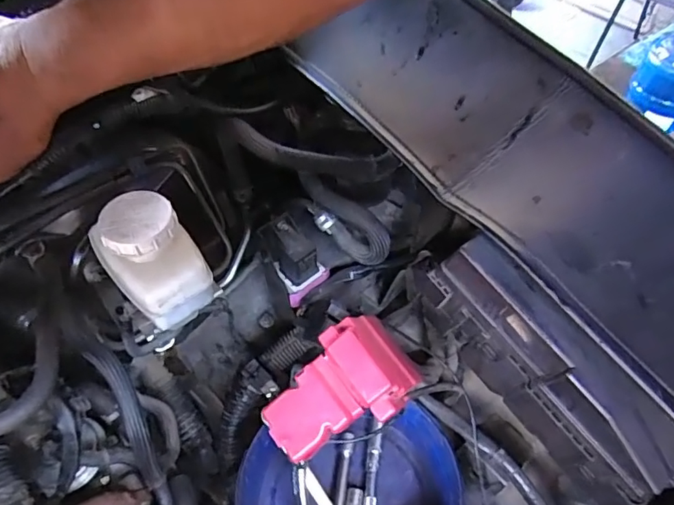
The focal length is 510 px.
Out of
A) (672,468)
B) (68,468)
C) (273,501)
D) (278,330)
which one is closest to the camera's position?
(672,468)

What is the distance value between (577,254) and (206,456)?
1.631ft

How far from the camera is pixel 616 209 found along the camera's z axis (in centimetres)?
39.6

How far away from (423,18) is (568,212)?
8.89 inches

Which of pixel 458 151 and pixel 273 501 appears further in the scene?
pixel 273 501

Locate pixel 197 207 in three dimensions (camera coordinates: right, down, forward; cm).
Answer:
(-14.1, -4.5, 51.8)

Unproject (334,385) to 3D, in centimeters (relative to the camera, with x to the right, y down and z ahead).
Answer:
(-0.2, 10.1, 39.1)

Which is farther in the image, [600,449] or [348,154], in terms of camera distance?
[348,154]

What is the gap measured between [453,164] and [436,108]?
57 millimetres

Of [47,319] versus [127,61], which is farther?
[47,319]

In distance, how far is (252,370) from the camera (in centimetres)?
53.9

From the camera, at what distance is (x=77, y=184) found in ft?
1.478

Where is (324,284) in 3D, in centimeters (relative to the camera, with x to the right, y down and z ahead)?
(-1.4, 3.6, 58.0)

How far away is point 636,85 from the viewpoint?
1.871 m

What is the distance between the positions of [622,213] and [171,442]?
47.8cm

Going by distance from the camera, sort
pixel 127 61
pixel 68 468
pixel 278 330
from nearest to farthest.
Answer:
pixel 127 61, pixel 68 468, pixel 278 330

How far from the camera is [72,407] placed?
1.415 feet

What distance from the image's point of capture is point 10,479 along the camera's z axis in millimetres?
342

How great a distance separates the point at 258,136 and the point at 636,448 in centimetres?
36.5

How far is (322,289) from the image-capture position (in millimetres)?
576

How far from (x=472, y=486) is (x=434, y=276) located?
9.17 inches

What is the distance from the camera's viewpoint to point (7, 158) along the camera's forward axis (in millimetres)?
332

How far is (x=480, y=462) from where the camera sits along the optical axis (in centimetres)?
48.0
